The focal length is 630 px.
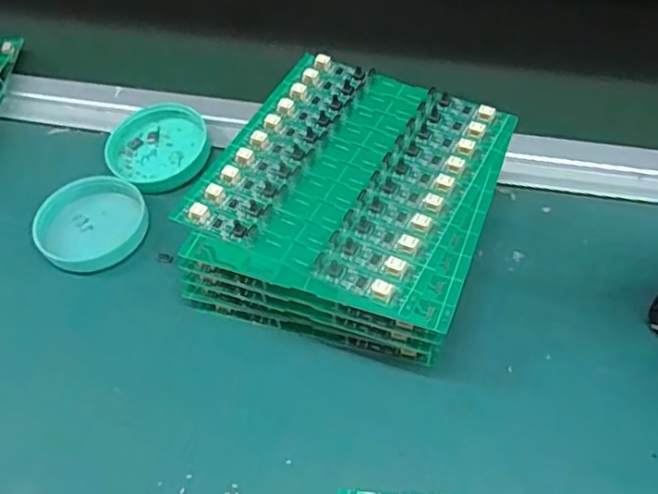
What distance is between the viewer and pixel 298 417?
0.311m

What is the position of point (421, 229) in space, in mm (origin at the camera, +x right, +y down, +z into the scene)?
(45, -8, 299)

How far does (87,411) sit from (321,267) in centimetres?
13.9

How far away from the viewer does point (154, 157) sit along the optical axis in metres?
0.422

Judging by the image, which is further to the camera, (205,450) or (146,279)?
(146,279)

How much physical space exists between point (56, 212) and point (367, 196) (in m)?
0.200

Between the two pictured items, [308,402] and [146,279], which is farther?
[146,279]

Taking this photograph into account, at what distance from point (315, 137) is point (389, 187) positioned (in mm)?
55

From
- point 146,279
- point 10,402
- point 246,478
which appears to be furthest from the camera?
point 146,279

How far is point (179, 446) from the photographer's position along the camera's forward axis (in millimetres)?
304

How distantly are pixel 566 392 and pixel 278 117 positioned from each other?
211 millimetres

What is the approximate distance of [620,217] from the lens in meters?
0.365

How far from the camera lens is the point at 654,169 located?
0.384m

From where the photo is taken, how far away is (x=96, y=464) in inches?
11.84

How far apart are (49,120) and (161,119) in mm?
91

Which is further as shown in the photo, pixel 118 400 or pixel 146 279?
pixel 146 279

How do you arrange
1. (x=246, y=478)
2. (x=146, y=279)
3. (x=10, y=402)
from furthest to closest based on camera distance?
(x=146, y=279)
(x=10, y=402)
(x=246, y=478)

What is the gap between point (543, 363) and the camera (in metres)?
0.315

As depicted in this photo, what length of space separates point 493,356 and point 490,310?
0.086 ft

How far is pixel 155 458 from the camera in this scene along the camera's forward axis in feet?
0.990

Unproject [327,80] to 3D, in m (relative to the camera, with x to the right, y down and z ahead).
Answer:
(-0.001, -0.098, 0.369)

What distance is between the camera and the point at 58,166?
424mm

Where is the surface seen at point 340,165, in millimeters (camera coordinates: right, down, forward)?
(6, -44, 333)
